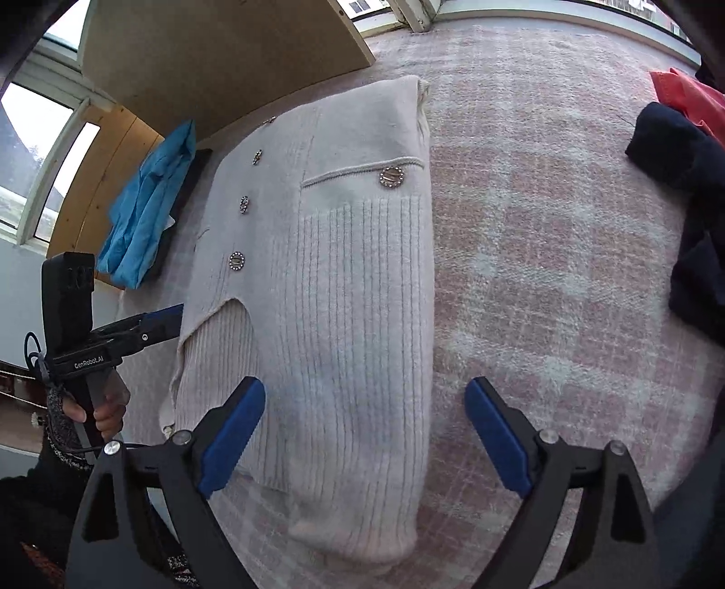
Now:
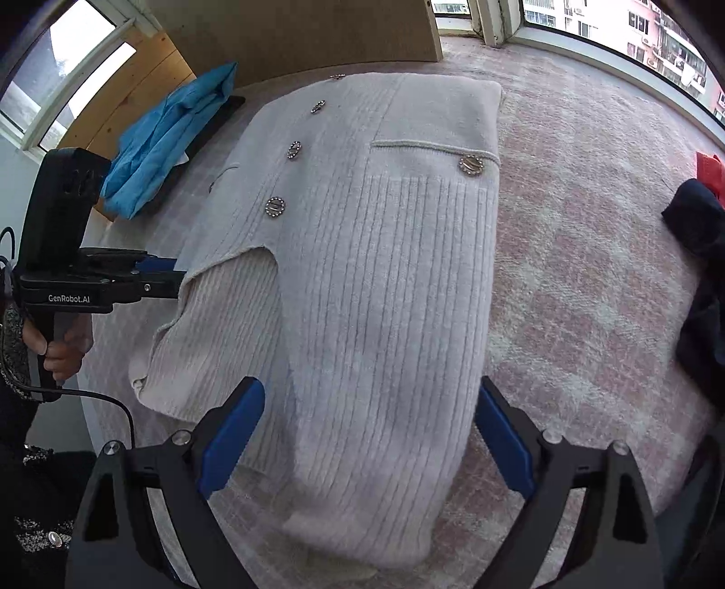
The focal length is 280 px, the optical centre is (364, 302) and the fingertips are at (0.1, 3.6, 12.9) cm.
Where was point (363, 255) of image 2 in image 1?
[306, 294]
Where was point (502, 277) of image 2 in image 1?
[456, 274]
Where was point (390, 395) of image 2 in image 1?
[351, 412]
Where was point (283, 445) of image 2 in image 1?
[286, 465]
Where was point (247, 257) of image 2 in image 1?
[227, 308]
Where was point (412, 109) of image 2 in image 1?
[332, 137]
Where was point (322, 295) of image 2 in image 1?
[282, 336]
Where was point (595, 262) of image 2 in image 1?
[555, 230]
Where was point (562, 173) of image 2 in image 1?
[505, 145]
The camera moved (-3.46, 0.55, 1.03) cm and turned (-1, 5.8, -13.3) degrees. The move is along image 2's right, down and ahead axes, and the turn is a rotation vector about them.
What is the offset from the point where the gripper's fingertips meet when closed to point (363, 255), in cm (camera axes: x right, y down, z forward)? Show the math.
Same point in image 1: (306, 294)
Lens distortion: small
With the camera's turn undone = (306, 294) rotated by (1, -5.8, 13.3) degrees = (280, 272)
Parallax in x = 280 - 363 = -83 px
Pixels from centre = 280 - 364 = -84 px
Depth = (focal length * move right - pixels from centre * move ahead) / parallax = (280 * (-3.46) - (-84) * 1.03) / (-83) = (-968.8 - (-86.52)) / (-83) = -882.28 / (-83) = 10.6 cm
Right of the camera = (x - centre x) * depth / focal length = (363 - 364) * 10.6 / 280 = 0.0 cm
Down from the camera = (y - centre y) * depth / focal length = (255 - 302) * 10.6 / 280 = -1.8 cm
Offset = (right, down, depth) - fingertips = (0.0, -1.8, 10.6) - (0.1, 3.6, 12.9) = (-0.1, -5.4, -2.3) cm
Would closing now pinch that exact spot? no
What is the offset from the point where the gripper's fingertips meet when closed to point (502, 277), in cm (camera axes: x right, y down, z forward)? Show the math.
Same point in image 1: (456, 274)
Lens distortion: too large to triangulate
Depth ~ 12.7 cm
Right of the camera ~ 6.9 cm
Down from the camera ~ -1.3 cm
Offset = (right, down, depth) - fingertips = (6.9, -1.3, 12.7) - (0.1, 3.6, 12.9) = (6.8, -4.9, -0.2) cm
Would closing now pinch that exact spot? no
